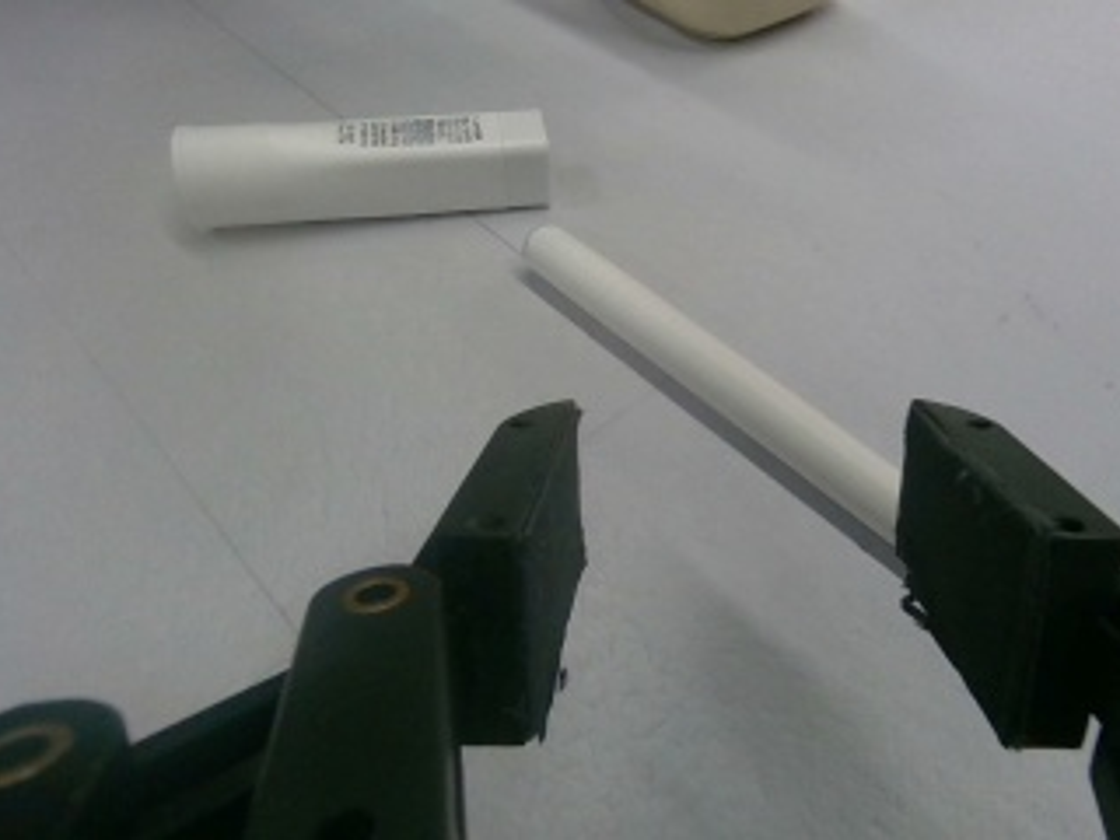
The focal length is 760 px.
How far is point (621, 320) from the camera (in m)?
0.174
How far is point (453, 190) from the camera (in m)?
0.196
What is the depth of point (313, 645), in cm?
6.1
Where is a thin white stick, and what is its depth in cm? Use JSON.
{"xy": [761, 407], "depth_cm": 15.9}
